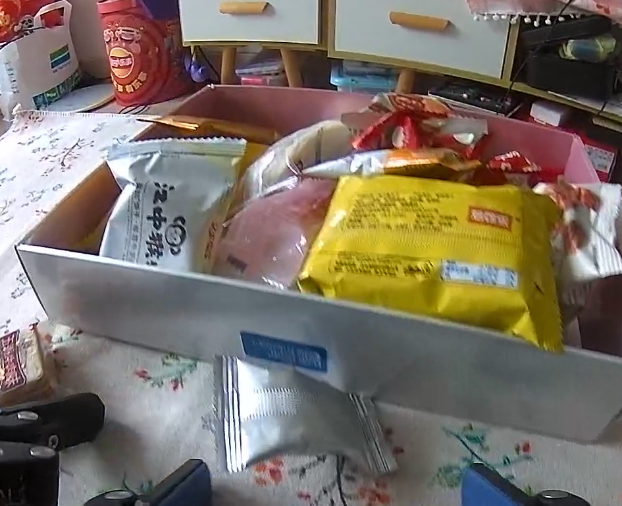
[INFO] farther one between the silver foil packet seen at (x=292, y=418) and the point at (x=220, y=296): The point at (x=220, y=296).
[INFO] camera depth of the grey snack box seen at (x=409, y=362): 16 centimetres.
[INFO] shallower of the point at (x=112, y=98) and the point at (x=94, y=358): The point at (x=94, y=358).
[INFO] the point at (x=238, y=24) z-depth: 107 centimetres.
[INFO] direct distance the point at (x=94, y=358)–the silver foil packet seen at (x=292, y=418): 11 centimetres.
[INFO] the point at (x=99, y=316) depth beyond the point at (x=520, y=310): 6 centimetres.
